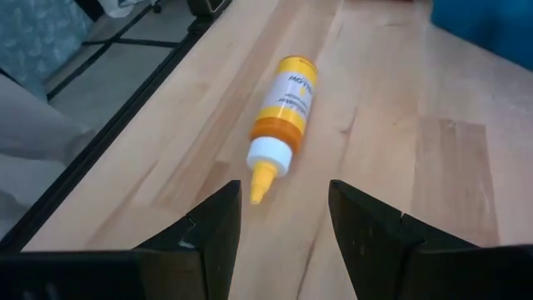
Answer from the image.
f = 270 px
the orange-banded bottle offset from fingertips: left 4 millimeters, up 5 millimeters and forward 66 millimeters
